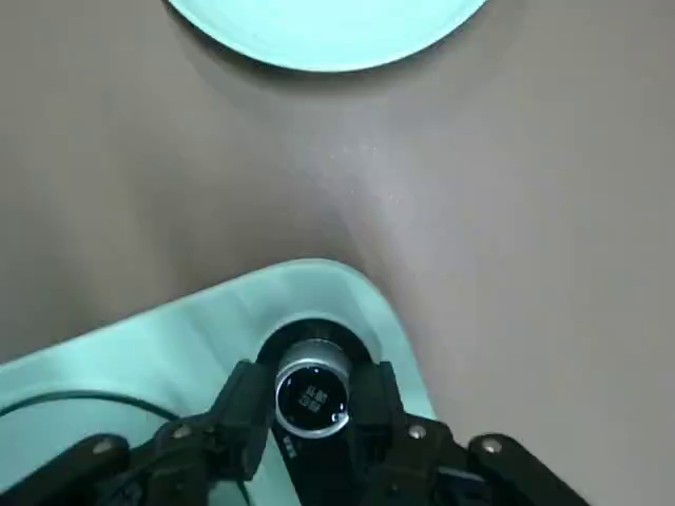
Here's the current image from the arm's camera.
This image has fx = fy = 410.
the small round knob camera distance: 15.2 centimetres
